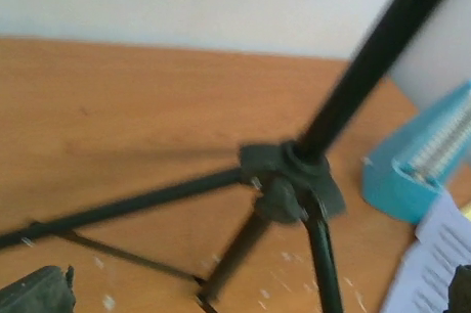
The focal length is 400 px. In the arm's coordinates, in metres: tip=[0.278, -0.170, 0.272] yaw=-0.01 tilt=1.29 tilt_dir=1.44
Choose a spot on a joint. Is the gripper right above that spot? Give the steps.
Joint: pixel (289, 185)
Going straight down, the gripper lands: below the image
Error right in the image ≈ 0.043 m
Error up in the image ≈ 0.096 m
Image right, in the arm's axes = (cos(yaw), sin(yaw)) = (cos(-0.01), sin(-0.01)) = (1.000, -0.010)
Image up, in the arm's axes = (-sin(yaw), cos(yaw)) = (0.010, 1.000)
Move = error right · image right + error up · image up = 0.043 · (1.000, -0.010) + 0.096 · (0.010, 1.000) = (0.044, 0.096) m
Target = tip + move = (0.278, -0.170) + (0.044, 0.096) = (0.322, -0.074) m
Distance to move = √(0.044² + 0.096²) = 0.106 m
Lined up (within 0.02 m)? 0.106 ≥ 0.02, so no
